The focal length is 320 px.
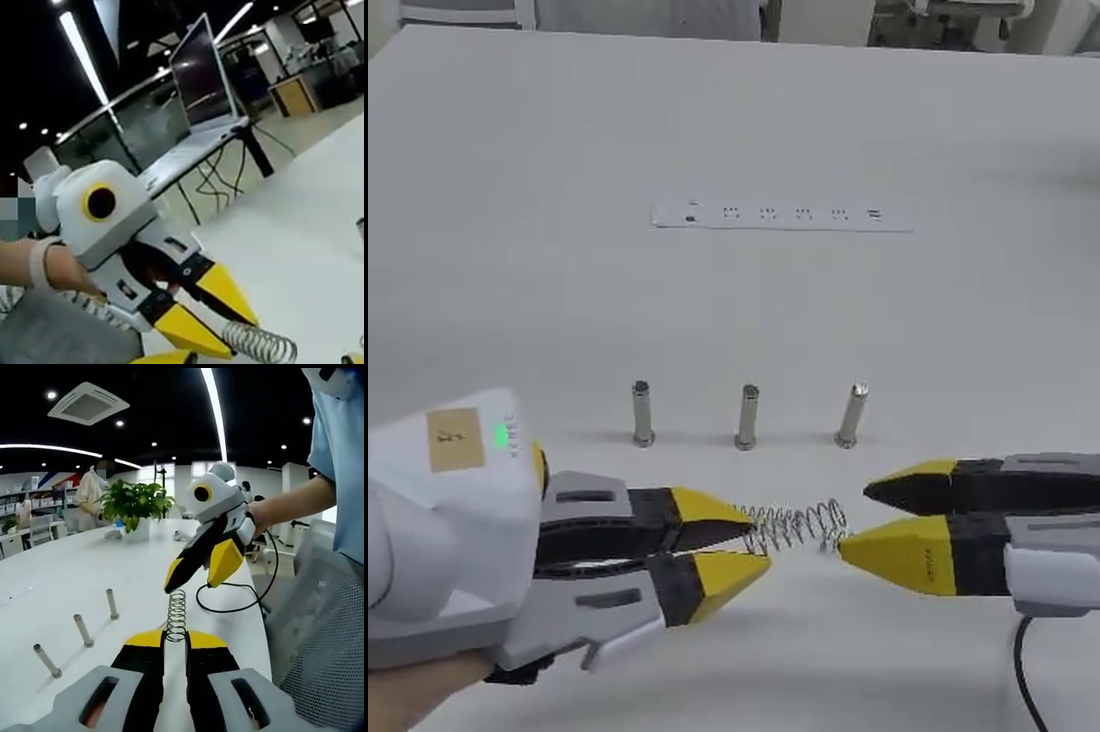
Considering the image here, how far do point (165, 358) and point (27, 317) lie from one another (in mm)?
312

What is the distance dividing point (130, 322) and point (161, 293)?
0.032 meters

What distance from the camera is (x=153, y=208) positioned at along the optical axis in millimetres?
253

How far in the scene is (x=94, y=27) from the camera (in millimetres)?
3454

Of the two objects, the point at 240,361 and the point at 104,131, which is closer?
the point at 240,361

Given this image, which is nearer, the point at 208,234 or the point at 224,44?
the point at 208,234

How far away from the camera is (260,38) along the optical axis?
17.337ft

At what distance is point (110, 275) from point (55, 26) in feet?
12.098

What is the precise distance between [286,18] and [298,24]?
0.250m

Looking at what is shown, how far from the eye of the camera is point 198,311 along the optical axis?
38.6 cm

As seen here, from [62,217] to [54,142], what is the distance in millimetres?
6053

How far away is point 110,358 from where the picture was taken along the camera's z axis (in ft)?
1.123

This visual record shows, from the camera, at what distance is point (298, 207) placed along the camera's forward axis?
0.482 metres

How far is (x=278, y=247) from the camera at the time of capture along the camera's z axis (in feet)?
1.341

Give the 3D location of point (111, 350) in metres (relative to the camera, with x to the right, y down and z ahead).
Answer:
(-0.101, 0.208, 0.360)

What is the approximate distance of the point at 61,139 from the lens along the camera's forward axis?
572.9cm

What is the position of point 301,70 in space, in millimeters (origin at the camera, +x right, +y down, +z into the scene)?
(1844, -1888, 4704)

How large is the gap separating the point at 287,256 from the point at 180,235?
0.204 metres

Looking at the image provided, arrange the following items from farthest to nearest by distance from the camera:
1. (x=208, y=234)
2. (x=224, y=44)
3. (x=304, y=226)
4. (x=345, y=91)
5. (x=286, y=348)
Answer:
1. (x=224, y=44)
2. (x=345, y=91)
3. (x=208, y=234)
4. (x=304, y=226)
5. (x=286, y=348)

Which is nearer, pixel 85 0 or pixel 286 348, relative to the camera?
pixel 286 348

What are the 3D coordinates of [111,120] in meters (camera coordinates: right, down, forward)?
(-1.326, -1.130, 5.714)

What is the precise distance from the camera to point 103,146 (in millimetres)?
5792

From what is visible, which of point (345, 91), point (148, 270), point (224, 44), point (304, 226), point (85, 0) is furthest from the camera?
point (224, 44)
